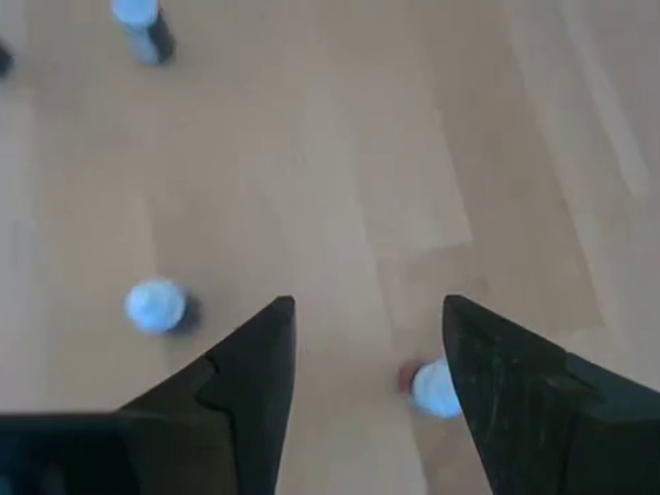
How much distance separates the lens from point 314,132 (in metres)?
0.211

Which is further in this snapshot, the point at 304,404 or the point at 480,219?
the point at 480,219

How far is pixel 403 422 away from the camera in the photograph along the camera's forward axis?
18.6 centimetres

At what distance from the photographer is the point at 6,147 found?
0.199m

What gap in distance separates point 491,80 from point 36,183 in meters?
0.221

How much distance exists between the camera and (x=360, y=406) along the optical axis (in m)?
0.186

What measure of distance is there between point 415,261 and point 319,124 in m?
0.079

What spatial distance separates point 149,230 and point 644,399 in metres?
0.184

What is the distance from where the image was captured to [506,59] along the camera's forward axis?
22.8 centimetres

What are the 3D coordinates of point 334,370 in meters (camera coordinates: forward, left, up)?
(0.188, -0.002, -0.052)

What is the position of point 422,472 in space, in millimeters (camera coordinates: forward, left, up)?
(182, -38, -92)

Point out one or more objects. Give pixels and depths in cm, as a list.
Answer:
- white-capped red bottle (435,389): 15.2 cm

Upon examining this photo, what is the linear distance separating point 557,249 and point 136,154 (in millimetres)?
199

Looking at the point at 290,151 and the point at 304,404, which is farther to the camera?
the point at 290,151

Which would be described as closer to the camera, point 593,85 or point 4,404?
point 4,404

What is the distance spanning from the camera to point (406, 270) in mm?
200

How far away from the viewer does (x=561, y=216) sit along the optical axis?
0.211m

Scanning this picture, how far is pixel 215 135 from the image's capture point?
207 millimetres
